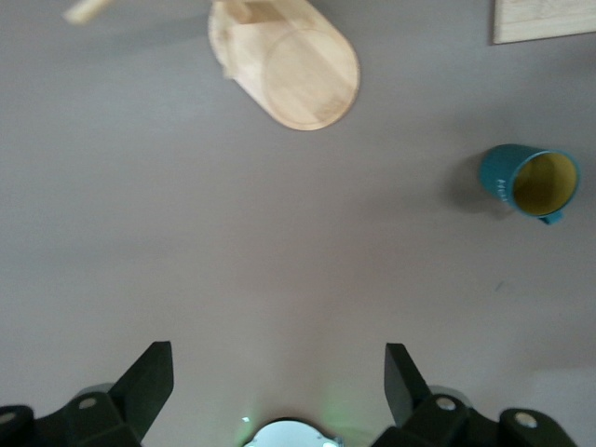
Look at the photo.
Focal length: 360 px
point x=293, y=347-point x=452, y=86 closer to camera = point x=452, y=86
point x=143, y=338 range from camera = 25 inches
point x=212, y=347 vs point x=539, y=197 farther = point x=212, y=347
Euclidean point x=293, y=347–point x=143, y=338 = 11 inches
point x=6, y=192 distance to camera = 22 inches
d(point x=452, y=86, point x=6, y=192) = 27 inches
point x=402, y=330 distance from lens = 24 inches
